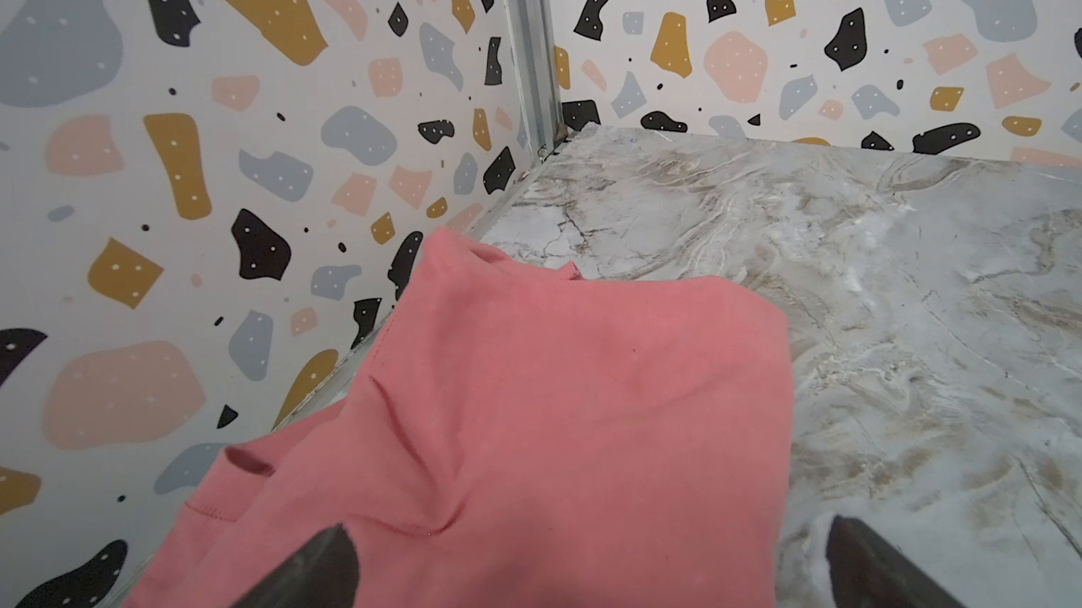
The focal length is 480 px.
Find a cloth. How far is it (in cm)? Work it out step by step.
Location: (547, 463)
Endpoints: (219, 457), (788, 456)
Size in pixels = sqrt((788 - 219)^2 + (457 - 456)^2) = 569 px
Physical size ≈ 24.9 cm
Distance = focal length * physical size / size in pixels = 480 * 24.9 / 569 = 21.0 cm
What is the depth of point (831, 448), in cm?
21.5
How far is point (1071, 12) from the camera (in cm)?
34.6
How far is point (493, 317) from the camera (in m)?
0.24
